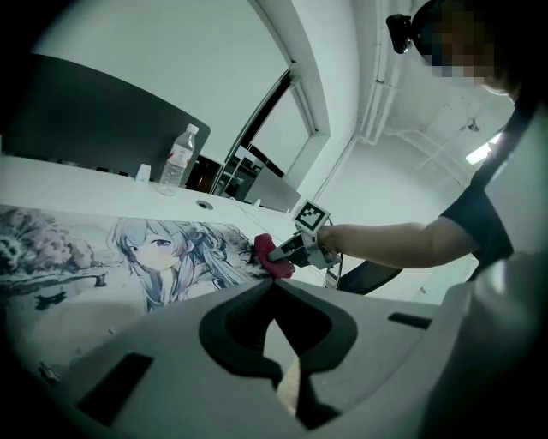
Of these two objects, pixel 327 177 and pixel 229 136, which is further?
pixel 327 177

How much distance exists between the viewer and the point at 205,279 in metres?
0.198

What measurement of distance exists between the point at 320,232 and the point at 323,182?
2.250 metres

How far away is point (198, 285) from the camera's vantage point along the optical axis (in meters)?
0.179

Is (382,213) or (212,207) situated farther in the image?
(382,213)

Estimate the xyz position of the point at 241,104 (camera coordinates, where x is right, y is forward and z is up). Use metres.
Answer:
(-0.181, 0.558, 0.622)

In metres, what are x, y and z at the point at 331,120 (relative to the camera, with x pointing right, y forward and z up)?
(0.603, 1.099, 1.024)

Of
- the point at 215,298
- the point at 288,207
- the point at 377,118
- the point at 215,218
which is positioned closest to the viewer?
the point at 215,298

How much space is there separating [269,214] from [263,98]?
0.755 meters

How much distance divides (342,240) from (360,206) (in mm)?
2418

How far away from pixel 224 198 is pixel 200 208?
256 mm

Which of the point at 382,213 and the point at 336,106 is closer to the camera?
the point at 336,106

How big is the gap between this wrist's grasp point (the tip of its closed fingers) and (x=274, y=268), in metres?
0.218

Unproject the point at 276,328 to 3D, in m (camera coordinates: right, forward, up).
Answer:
(0.003, 0.184, -0.193)

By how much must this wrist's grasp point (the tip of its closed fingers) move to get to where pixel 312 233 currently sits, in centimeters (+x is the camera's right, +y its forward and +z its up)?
(7.5, 16.6, 1.9)

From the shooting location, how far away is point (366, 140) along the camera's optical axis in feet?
6.714

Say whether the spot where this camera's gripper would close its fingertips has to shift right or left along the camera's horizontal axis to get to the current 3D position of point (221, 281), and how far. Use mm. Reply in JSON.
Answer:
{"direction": "left", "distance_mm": 106}

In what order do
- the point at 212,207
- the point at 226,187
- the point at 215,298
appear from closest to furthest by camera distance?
the point at 215,298 < the point at 212,207 < the point at 226,187

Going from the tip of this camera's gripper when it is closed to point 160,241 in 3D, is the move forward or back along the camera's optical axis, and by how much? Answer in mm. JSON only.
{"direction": "forward", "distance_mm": 88}

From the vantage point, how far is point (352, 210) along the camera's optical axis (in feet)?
7.307

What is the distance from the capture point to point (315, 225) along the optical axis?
10.99 inches

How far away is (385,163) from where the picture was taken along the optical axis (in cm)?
196.8

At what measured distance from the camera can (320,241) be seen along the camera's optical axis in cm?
29.1

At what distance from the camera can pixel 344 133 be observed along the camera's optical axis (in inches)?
65.46

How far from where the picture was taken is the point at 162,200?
0.302m

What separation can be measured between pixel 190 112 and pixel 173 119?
23.9cm

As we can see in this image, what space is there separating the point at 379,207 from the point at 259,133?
2.431 meters
